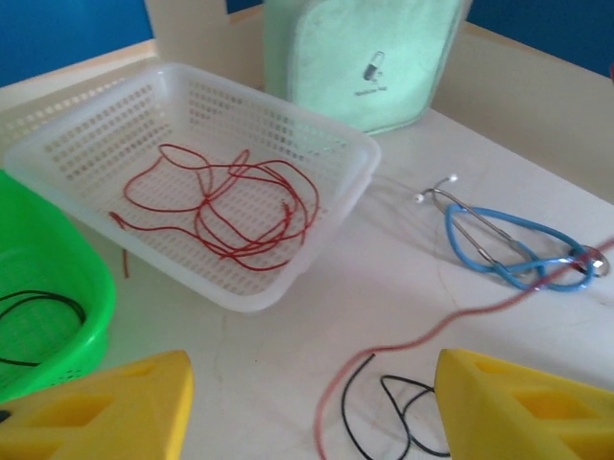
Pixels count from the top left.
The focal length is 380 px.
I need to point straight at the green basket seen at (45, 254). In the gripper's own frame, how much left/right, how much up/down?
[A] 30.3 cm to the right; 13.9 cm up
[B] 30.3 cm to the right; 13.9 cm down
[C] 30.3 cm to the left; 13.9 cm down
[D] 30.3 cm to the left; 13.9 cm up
C
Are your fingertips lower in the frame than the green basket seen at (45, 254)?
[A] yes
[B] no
A
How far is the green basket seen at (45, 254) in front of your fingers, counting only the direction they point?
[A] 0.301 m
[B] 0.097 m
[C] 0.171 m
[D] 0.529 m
A
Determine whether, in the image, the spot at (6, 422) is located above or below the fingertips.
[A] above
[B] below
B
